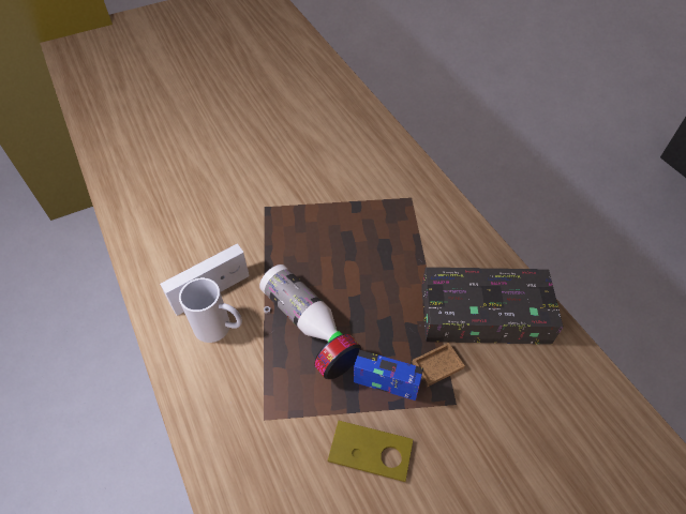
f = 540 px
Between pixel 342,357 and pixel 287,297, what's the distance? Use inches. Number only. 6.5
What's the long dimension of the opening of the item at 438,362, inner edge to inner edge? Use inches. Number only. 2.8
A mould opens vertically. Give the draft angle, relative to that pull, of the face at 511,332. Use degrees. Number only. 0
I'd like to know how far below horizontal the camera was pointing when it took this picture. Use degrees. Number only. 53
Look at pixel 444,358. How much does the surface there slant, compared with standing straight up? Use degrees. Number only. 90
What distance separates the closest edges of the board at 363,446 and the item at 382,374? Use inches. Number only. 2.8
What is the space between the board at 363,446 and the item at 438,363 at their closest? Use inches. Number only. 4.0
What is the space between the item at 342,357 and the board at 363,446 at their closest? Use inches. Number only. 2.8
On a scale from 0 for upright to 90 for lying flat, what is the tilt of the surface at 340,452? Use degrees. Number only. 90
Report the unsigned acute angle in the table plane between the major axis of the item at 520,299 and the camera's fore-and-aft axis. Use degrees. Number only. 88
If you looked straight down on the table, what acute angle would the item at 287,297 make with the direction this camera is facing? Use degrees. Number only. 42
